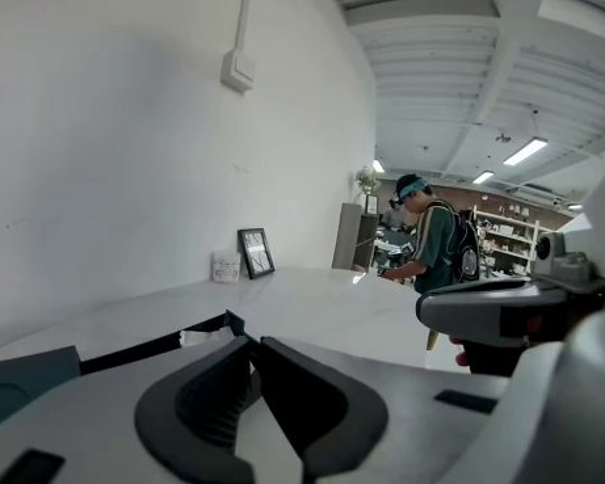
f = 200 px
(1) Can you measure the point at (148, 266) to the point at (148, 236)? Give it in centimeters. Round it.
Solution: 7cm
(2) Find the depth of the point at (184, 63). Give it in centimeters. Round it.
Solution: 29cm
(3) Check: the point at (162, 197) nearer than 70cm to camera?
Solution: yes
